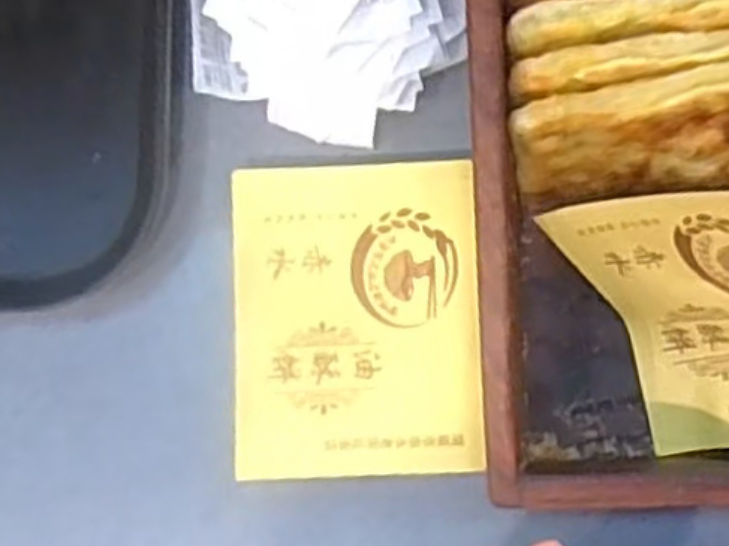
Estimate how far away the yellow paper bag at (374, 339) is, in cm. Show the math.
Endpoints: (358, 165), (358, 476)
Actual span ≈ 14.6 cm
Span in the image = 476 − 165 = 311 px
Focal length ≈ 1010 px
Distance = focal length × actual span / span in the image = 1010 × 14.6 / 311 = 47.4 cm
